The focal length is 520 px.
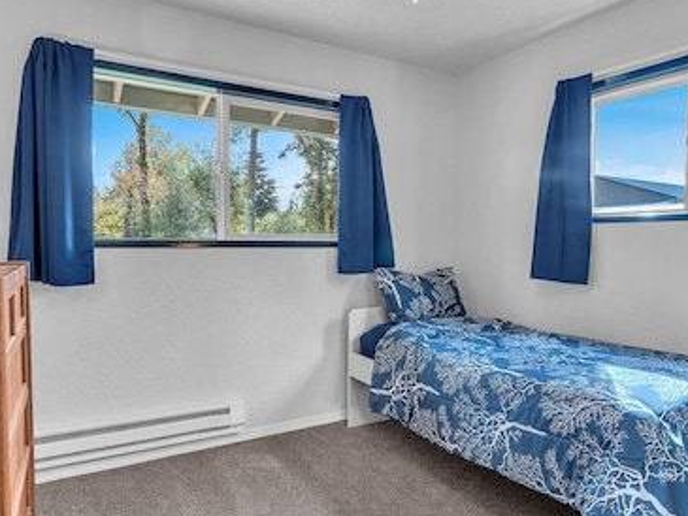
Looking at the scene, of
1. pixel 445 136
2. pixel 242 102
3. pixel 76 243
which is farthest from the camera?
pixel 445 136

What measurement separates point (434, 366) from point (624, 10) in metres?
2.14

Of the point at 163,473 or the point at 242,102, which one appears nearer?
the point at 163,473

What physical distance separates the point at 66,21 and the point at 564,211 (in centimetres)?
283

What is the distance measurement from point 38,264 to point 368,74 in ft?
7.57

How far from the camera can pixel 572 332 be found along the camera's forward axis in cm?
305

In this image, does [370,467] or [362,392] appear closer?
[370,467]

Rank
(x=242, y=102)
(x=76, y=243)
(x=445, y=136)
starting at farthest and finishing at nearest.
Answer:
(x=445, y=136) → (x=242, y=102) → (x=76, y=243)

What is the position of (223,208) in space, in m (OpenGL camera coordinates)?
(-0.70, 0.29, -3.02)

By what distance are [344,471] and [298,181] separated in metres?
1.76

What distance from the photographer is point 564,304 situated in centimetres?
310

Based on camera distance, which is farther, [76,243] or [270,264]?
[270,264]

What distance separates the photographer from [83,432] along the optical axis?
8.40 ft

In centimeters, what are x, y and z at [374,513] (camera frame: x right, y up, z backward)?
(13, -111, -222)

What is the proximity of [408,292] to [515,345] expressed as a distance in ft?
2.75

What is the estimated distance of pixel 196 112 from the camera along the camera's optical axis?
298 cm

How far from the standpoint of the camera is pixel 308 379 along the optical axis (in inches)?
130

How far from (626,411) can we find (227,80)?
2545mm

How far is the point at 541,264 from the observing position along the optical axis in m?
3.10

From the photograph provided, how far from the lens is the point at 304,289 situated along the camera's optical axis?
3.27 metres

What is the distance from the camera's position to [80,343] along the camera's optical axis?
2.61 meters

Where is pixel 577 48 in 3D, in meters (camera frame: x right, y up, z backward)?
(1.35, 1.21, -3.03)

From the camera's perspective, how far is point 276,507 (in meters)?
2.26
